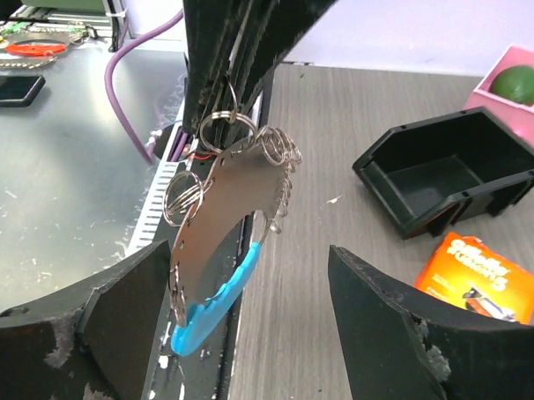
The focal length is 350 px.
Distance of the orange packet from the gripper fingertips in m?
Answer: 0.310 m
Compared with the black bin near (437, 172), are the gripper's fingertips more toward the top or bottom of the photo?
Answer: bottom
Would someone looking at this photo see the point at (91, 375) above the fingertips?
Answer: no
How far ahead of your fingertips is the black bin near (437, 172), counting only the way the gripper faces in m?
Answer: 0.263 m
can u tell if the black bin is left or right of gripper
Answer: right
